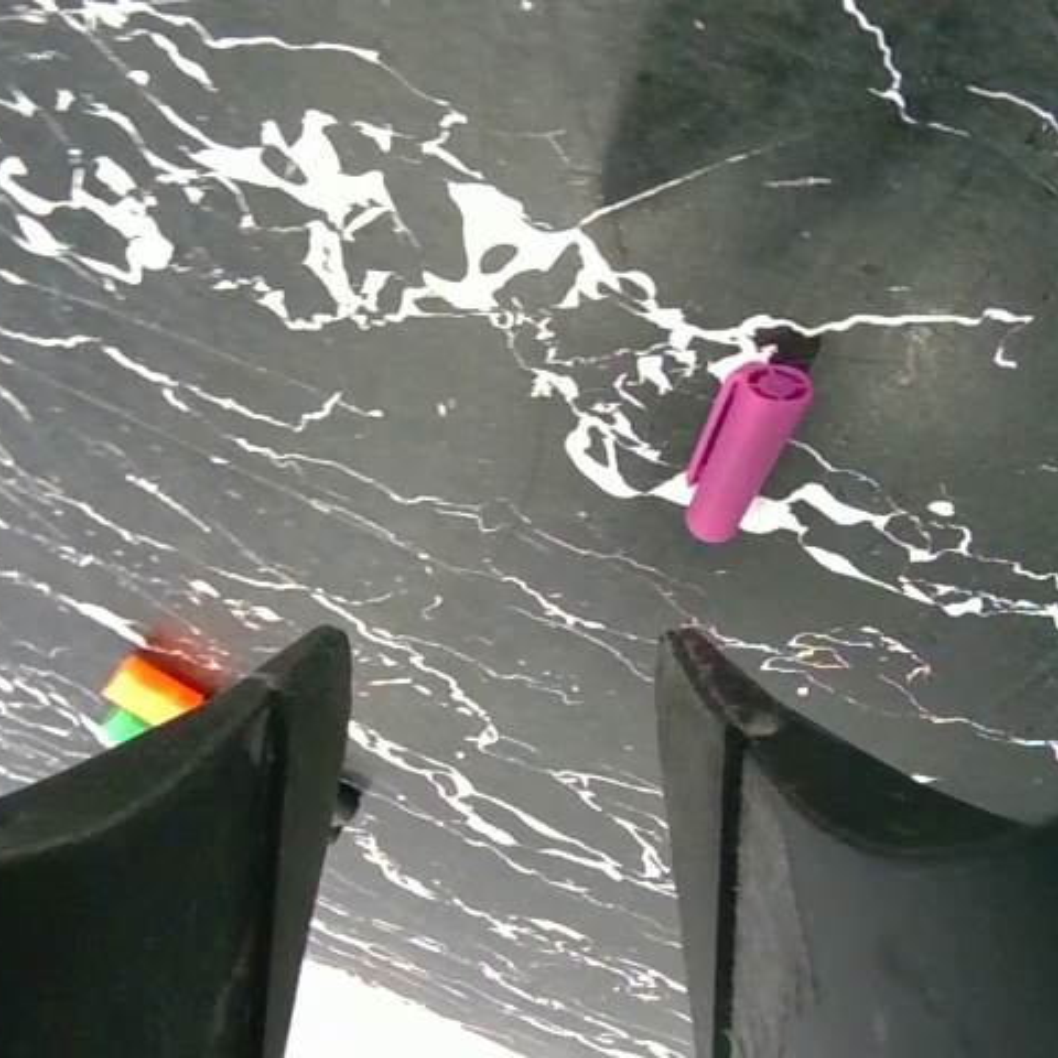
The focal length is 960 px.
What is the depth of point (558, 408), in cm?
19.4
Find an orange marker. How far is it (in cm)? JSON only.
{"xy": [155, 695], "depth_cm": 35.5}
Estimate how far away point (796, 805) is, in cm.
7.8
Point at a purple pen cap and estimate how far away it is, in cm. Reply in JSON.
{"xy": [765, 395], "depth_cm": 16.3}
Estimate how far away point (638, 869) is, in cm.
35.1
